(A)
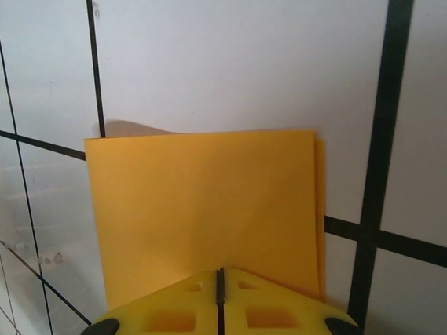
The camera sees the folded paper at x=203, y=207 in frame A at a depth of 9 centimetres.
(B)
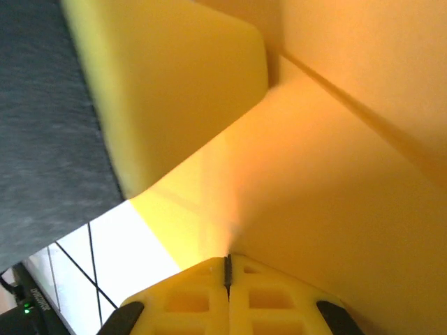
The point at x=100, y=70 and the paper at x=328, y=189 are 5 centimetres apart.
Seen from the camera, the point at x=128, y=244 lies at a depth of 14 centimetres.
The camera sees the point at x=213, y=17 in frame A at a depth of 8 centimetres.
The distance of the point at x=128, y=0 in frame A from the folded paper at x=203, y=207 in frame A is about 7 centimetres.
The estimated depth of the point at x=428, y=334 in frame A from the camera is 6 centimetres.
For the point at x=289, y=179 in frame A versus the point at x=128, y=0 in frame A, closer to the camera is the point at x=289, y=179 in frame A.
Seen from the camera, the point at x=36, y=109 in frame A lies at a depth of 16 centimetres.
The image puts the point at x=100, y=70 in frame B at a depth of 4 centimetres.
